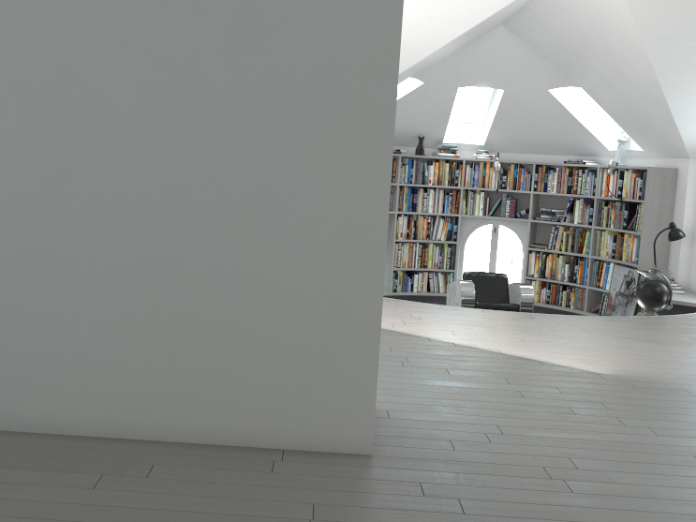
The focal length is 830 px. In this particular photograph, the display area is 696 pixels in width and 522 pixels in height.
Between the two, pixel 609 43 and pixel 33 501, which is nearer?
pixel 33 501

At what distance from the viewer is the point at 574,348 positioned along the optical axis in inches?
233

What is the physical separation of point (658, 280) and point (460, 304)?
2.07m

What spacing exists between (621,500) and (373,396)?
1.00m

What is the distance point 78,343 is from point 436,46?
16.6ft

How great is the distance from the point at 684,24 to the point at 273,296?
5.22 metres

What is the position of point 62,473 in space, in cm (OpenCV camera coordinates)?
(-104, 77, 299)

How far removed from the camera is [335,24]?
323cm

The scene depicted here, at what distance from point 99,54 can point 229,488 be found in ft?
5.70

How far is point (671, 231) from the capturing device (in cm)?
932

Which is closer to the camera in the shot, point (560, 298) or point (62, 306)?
point (62, 306)

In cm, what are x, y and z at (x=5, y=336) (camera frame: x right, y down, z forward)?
(-140, 31, 334)

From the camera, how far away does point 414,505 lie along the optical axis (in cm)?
296

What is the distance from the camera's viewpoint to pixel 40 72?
3218 mm

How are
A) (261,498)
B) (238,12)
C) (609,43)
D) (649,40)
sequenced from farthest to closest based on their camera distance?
(609,43), (649,40), (238,12), (261,498)

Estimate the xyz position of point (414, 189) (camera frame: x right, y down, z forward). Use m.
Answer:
(0.91, -0.98, 11.43)

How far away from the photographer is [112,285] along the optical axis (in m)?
3.33

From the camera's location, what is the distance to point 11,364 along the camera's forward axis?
11.0 ft

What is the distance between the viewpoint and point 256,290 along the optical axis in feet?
11.0

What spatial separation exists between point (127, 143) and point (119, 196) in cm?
21

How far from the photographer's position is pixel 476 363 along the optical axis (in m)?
5.23

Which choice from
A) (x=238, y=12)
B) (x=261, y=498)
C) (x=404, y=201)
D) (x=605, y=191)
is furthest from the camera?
(x=404, y=201)

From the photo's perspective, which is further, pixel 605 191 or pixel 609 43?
pixel 605 191
